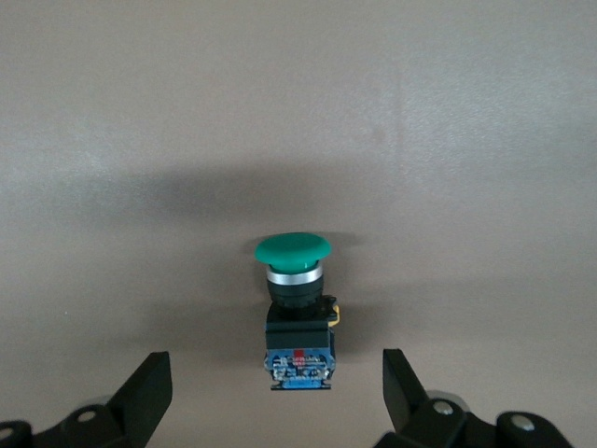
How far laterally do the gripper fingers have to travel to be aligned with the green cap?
right: 7 mm
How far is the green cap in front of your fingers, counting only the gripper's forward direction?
12 mm
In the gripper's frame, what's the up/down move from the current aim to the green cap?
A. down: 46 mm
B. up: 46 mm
B
